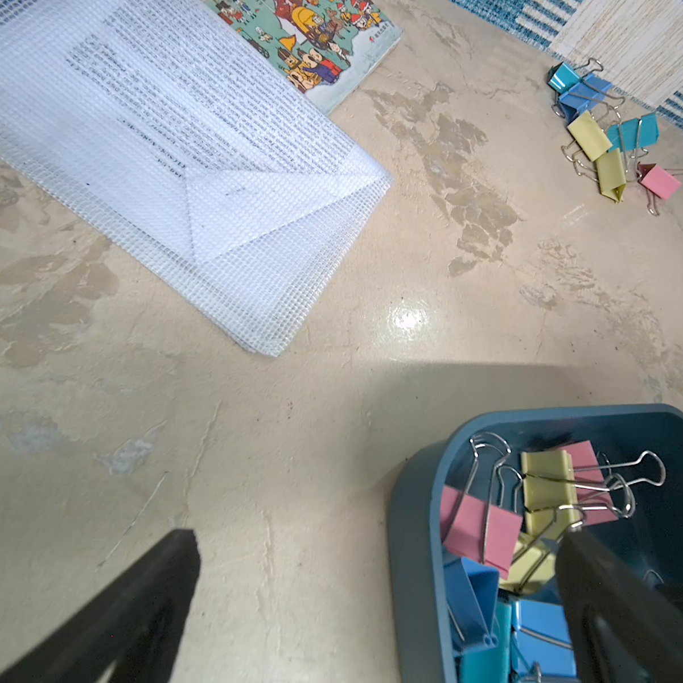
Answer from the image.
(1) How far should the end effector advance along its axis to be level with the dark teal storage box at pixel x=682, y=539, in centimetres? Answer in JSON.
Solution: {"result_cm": 12.4}
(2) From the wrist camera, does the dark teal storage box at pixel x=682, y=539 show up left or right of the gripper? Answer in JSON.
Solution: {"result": "right"}
